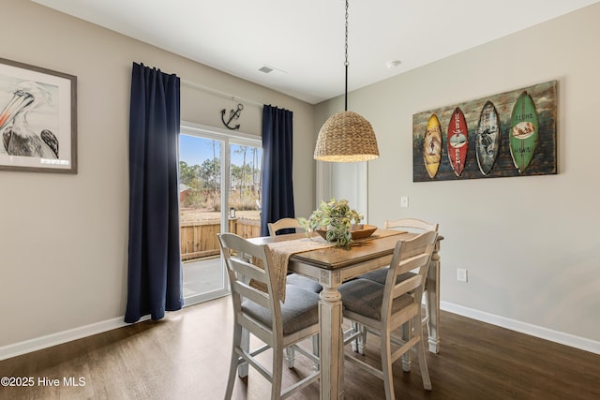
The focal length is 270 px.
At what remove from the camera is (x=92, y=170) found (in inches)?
94.1

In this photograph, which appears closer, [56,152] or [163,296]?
[56,152]

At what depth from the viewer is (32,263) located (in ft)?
6.97

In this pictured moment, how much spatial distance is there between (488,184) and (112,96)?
11.8ft

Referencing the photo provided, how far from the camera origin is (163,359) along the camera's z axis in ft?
6.63

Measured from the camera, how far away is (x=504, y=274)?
2547 millimetres

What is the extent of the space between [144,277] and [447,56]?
12.5 ft

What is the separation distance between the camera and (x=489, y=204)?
2637 millimetres

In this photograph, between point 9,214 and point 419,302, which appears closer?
point 419,302

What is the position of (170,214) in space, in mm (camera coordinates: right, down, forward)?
(-1308, 142, 2758)

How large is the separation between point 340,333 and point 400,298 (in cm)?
51

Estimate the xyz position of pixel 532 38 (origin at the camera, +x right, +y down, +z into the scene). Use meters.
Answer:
(2.04, -1.42, 2.41)

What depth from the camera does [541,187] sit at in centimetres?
236

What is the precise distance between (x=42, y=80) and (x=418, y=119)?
11.5 feet

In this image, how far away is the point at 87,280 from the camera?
2.37m

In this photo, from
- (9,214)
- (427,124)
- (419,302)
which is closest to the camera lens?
(419,302)

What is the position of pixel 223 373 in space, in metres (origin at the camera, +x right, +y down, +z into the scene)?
(-0.53, 1.19, 1.88)

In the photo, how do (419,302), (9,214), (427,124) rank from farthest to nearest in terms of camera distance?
(427,124) → (9,214) → (419,302)

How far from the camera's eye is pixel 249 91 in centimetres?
354

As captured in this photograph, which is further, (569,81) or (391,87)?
(391,87)

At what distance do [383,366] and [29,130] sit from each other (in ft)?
9.75

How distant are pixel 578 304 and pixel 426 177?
1617 mm

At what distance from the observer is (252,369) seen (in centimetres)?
195
